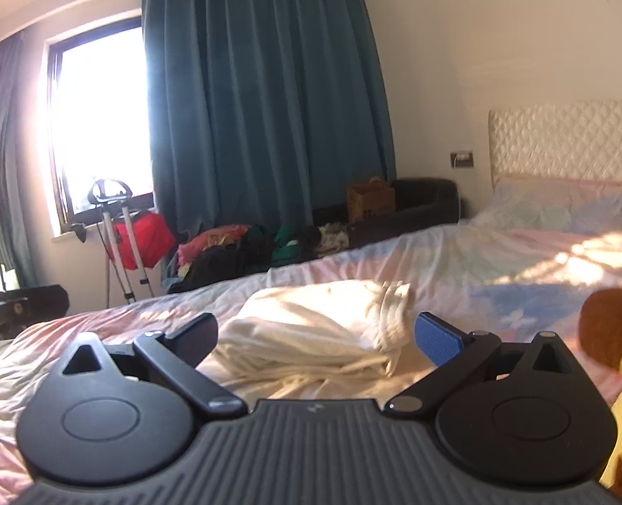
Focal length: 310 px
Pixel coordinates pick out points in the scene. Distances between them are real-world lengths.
Going straight from pixel <205, 30> to pixel <179, 61> covers 0.3 m.
The actual distance between pixel <276, 246> and pixel <407, 213> is close to 0.6 m.
In this image, pixel <234, 222> is behind pixel <407, 213> by roughly 0.4 m.
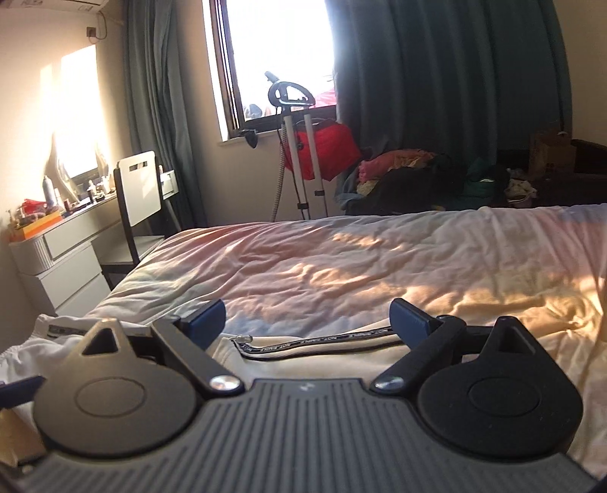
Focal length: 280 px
Going straight from pixel <489, 233> to pixel <463, 407> covers 0.6 m.
The actual distance between pixel <103, 191> and pixel <311, 292> is close to 1.6 m.
In this image, pixel <168, 127> is behind pixel <489, 233> by roughly 1.2 m.
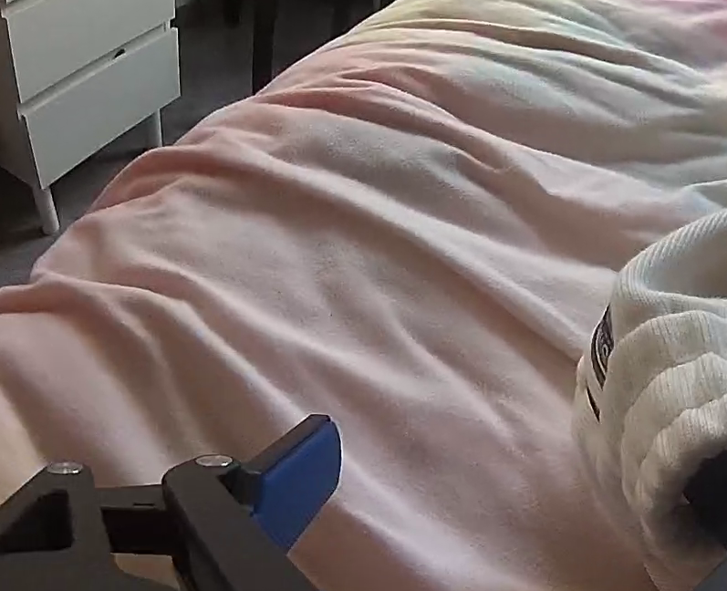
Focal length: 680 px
Going straight from pixel <130, 137> to pixel <503, 169> covers 1.2 m.
The actual distance between pixel <68, 162> and pixel <608, 159> is close to 1.0 m.
In this image, pixel <68, 162> is behind pixel <608, 159> by roughly 0.7 m.
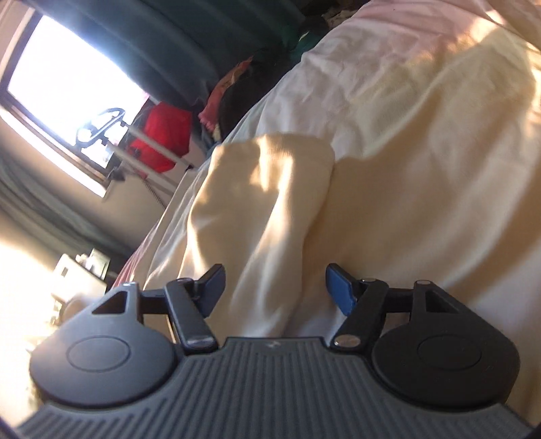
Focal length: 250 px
Going straight from pixel <456, 212> to pixel <260, 16> covers 1.4 m.
In this image, pixel <260, 16> is behind pixel <308, 146> by roughly 0.9 m.
